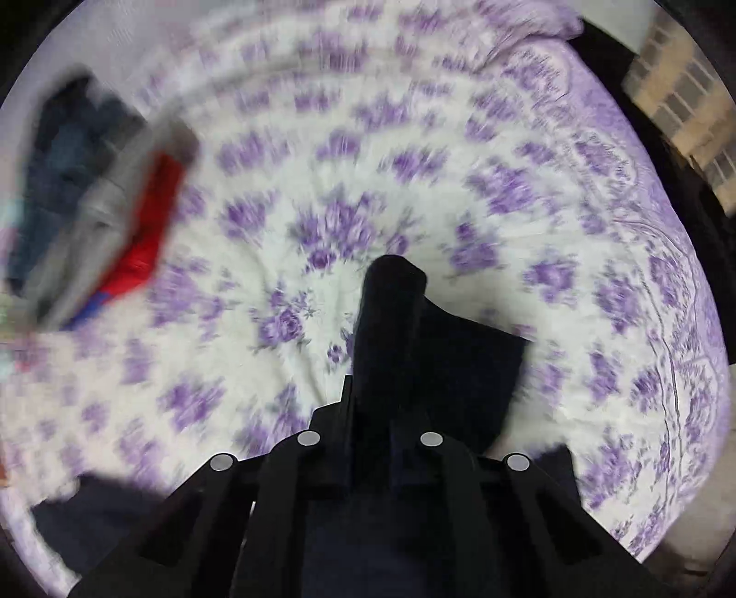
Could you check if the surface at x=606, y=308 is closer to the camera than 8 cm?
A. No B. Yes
A

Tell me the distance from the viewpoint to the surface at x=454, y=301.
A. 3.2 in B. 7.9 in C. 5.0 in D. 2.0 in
B

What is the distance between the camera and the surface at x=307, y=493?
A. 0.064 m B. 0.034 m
A

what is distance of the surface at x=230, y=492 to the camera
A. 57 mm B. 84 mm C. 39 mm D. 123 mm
A

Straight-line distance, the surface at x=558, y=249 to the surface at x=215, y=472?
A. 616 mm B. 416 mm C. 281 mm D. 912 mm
C

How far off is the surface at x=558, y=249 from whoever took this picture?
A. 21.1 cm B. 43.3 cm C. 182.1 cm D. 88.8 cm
A

